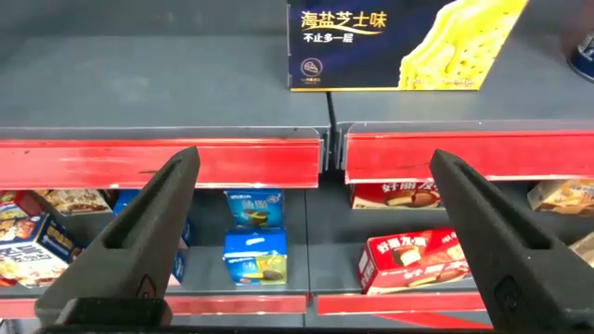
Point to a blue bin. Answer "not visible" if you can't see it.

not visible

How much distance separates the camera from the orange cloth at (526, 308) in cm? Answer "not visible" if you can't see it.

not visible

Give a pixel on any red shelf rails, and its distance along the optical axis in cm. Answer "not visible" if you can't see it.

(232, 158), 23.7 centimetres

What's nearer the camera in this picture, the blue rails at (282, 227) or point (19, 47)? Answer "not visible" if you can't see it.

not visible

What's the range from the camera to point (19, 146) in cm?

About 22.6 centimetres.

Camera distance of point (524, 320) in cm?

About 7.2 centimetres.

